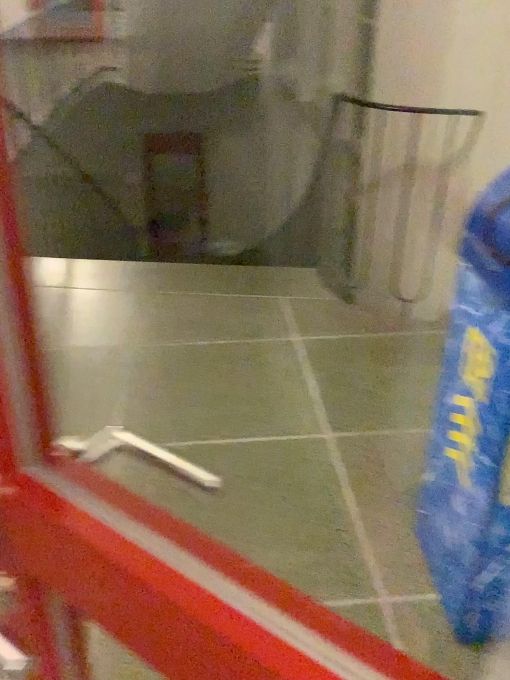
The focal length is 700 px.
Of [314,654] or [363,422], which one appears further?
[363,422]

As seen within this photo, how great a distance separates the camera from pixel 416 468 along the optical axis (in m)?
2.24

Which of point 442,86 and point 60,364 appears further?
point 442,86

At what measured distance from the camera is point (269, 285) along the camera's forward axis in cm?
346

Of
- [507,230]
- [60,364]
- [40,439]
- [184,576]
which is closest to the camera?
[184,576]

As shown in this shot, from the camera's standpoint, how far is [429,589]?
186 cm

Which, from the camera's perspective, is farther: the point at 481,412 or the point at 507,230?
the point at 481,412

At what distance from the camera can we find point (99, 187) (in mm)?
4669

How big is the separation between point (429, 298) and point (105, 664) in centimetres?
202

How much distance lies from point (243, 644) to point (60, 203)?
429 centimetres

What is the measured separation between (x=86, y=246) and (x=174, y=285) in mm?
1204

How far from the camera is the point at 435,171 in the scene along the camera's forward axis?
3297 mm

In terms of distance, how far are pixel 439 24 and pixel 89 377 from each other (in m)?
2.30

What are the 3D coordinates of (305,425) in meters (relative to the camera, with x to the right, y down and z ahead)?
(0.17, 0.30, 2.43)

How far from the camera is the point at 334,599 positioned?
5.99ft

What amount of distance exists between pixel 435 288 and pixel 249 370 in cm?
92

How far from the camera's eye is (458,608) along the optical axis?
1661 millimetres

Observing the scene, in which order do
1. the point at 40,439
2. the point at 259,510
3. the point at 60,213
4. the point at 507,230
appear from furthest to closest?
the point at 60,213 > the point at 259,510 > the point at 507,230 > the point at 40,439

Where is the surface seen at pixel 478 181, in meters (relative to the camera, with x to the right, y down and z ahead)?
(0.94, -0.67, 2.91)

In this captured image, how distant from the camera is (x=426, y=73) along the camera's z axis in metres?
3.47

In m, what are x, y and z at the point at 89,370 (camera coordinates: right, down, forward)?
(-0.65, 0.12, 2.73)

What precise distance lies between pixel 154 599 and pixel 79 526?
9cm

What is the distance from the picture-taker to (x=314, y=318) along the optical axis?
124 inches
